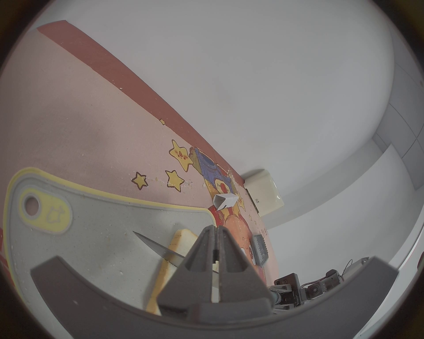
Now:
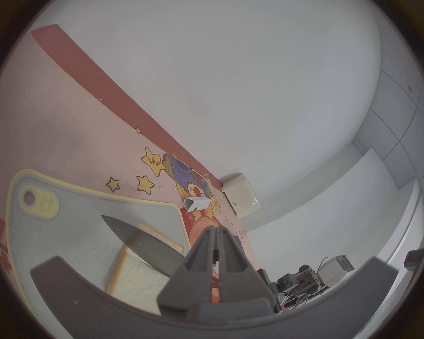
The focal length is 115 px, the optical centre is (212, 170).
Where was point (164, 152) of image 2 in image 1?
[190, 146]
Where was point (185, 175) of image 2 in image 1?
[211, 170]
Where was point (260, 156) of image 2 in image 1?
[283, 151]
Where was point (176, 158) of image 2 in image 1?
[202, 152]
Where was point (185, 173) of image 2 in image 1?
[211, 168]
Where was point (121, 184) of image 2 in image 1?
[149, 180]
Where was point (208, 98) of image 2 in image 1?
[234, 88]
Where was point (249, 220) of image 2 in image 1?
[267, 218]
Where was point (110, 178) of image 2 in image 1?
[137, 173]
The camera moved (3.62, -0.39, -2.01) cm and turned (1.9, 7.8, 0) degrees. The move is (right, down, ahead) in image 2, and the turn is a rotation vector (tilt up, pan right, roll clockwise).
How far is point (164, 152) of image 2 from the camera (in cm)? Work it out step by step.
In image 1: (190, 146)
Lens distortion: small
Without the rotation = (190, 146) rotated by (-1.9, -7.8, 0) degrees = (173, 149)
Disparity in x = 173 − 164 = 9 px, too small to triangulate
Depth ≈ 29.7 cm
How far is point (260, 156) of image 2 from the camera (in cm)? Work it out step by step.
In image 1: (283, 151)
Lens distortion: too large to triangulate
Depth ≈ 65.6 cm
